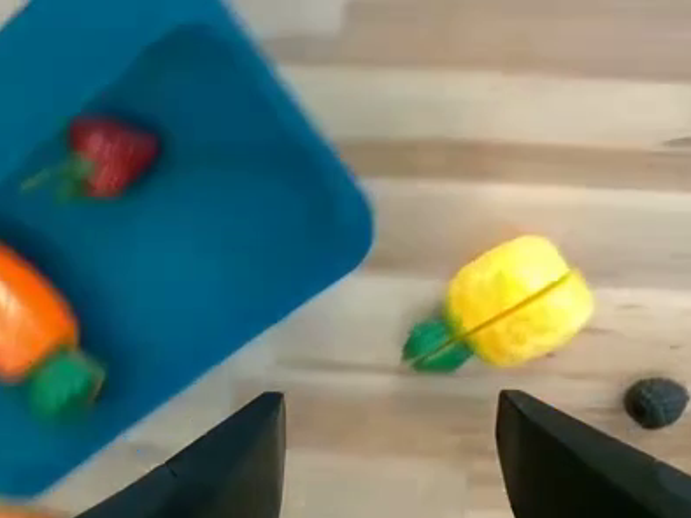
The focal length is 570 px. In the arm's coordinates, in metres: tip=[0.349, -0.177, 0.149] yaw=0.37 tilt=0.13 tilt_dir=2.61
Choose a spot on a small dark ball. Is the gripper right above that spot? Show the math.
Small dark ball: pixel (655, 401)
Where the gripper would land: (396, 270)
Offset right in the picture ≈ 0.116 m
Offset up in the picture ≈ -0.055 m
Picture right, in the arm's axes = (cos(yaw), sin(yaw)) = (cos(0.37), sin(0.37)) = (0.932, 0.362)
Picture up, in the arm's axes = (-sin(yaw), cos(yaw)) = (-0.362, 0.932)
Move = offset right × picture right + offset up × picture up = 0.116 × (0.932, 0.362) + (-0.055) × (-0.362, 0.932) = (0.128, -0.009) m
New position = tip + move = (0.349, -0.177) + (0.128, -0.009) = (0.477, -0.186) m
Length of the move = √(0.128² + (-0.009)²) = 0.128 m
Lined up (within 0.02 m)? 0.128 ≥ 0.02, so no
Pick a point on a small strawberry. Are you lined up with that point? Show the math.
Small strawberry: pixel (113, 148)
Where the gripper would land: (396, 270)
Offset right in the picture ≈ -0.111 m
Offset up in the picture ≈ 0.053 m
Picture right, in the arm's axes = (cos(yaw), sin(yaw)) = (cos(0.37), sin(0.37)) = (0.932, 0.362)
Picture up, in the arm's axes = (-sin(yaw), cos(yaw)) = (-0.362, 0.932)
Move = offset right × picture right + offset up × picture up = -0.111 × (0.932, 0.362) + 0.053 × (-0.362, 0.932) = (-0.123, 0.009) m
New position = tip + move = (0.349, -0.177) + (-0.123, 0.009) = (0.226, -0.168) m
Length of the move = √((-0.123)² + 0.009²) = 0.123 m
Lined up (within 0.02 m)? 0.123 ≥ 0.02, so no
